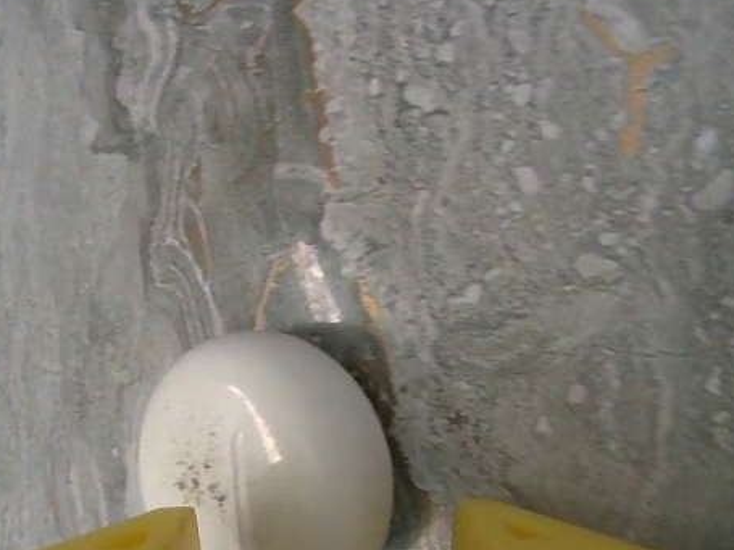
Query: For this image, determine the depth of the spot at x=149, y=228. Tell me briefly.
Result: About 13.7 centimetres.
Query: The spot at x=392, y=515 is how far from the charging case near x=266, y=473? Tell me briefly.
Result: About 2.5 centimetres apart.
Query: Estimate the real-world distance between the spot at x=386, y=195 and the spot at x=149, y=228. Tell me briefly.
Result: 6.0 centimetres or so.
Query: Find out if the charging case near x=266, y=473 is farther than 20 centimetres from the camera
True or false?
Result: False
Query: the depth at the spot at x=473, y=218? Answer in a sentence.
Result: I'd estimate 9.9 centimetres.
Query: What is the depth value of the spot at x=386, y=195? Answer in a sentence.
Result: It's about 10.6 centimetres away.
